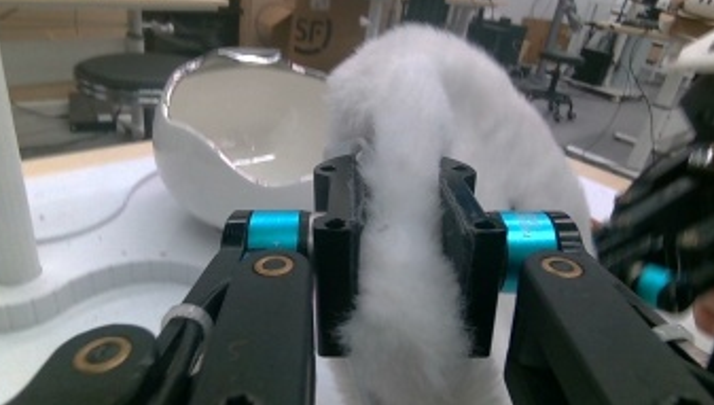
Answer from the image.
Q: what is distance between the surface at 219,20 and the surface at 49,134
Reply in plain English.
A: distance from the surface at 219,20 to the surface at 49,134 is roughly 91cm
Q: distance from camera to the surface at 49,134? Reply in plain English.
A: The camera's distance to the surface at 49,134 comes out to 191cm.
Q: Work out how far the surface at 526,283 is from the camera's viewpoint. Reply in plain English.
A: The camera's distance to the surface at 526,283 comes out to 7cm.
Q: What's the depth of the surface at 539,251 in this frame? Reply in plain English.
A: Relative to the camera, the surface at 539,251 sits at a depth of 8cm.
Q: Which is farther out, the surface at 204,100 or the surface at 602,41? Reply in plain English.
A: Of the surface at 204,100 and the surface at 602,41, the one farther from the camera is the surface at 602,41.
